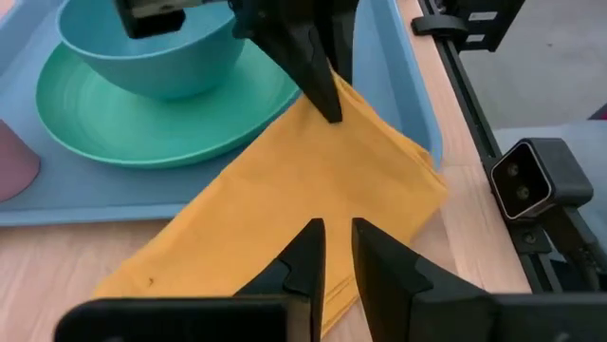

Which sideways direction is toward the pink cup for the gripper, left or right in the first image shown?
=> Left
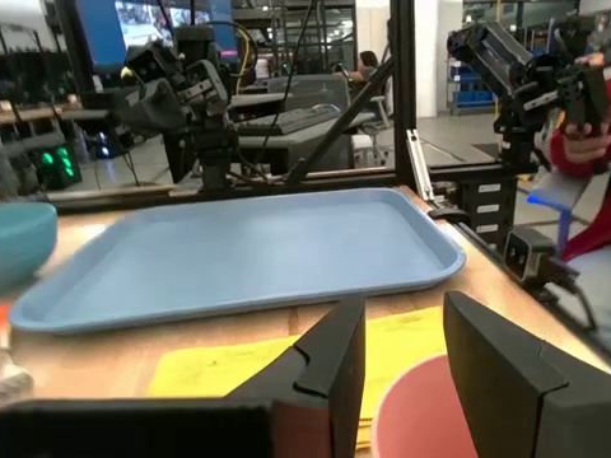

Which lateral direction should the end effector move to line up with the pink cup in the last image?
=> Right
